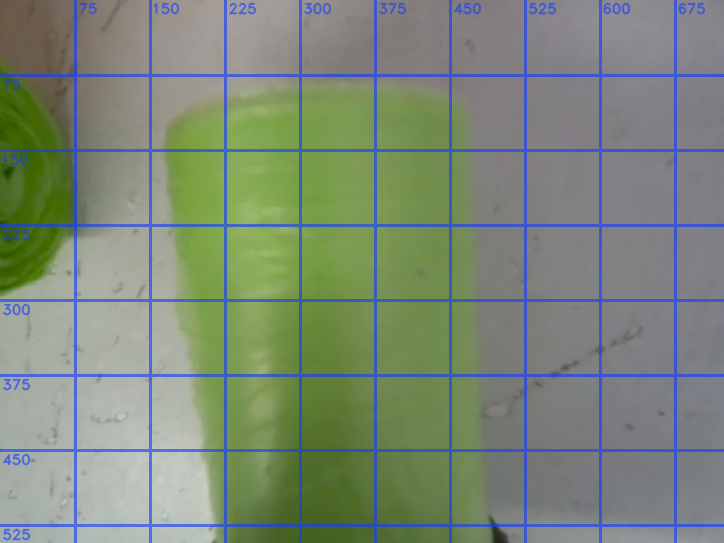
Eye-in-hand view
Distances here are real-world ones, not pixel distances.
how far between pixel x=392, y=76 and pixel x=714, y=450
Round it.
11 centimetres
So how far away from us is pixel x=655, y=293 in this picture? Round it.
11 centimetres
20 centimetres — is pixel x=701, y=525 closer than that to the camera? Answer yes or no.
yes
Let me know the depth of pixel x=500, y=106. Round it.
11 centimetres
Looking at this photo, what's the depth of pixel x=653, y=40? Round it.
10 centimetres
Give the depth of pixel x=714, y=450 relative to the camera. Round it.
11 centimetres
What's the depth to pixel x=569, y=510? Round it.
12 centimetres
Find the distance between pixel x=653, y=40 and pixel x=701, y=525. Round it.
10 centimetres
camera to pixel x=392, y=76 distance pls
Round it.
11 centimetres
